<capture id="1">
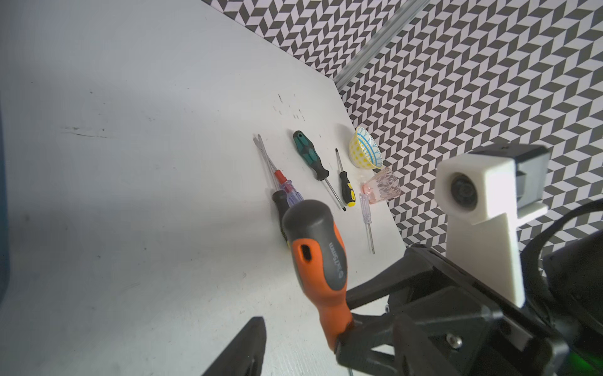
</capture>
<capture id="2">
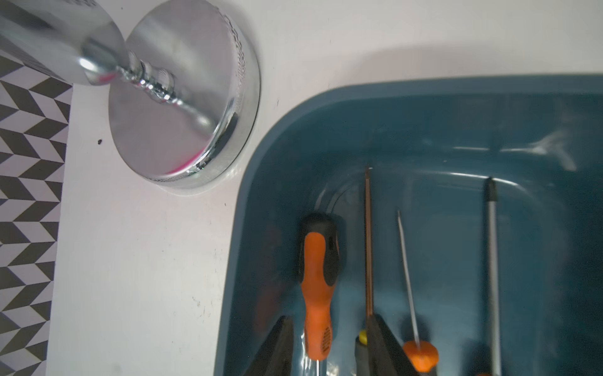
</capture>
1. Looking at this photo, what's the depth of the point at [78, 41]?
approx. 0.118 meters
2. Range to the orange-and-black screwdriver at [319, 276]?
approx. 0.124 meters
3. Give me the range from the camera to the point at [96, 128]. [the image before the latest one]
approx. 0.205 meters
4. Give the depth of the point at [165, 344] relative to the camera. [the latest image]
approx. 0.193 meters
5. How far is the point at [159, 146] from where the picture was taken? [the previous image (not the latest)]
approx. 0.240 meters
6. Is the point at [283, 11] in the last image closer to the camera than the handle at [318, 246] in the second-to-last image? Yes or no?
no
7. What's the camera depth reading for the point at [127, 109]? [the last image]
approx. 0.186 meters
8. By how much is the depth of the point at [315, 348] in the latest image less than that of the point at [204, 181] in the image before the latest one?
0.135 meters
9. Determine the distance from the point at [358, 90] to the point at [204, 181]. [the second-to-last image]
approx. 0.676 meters
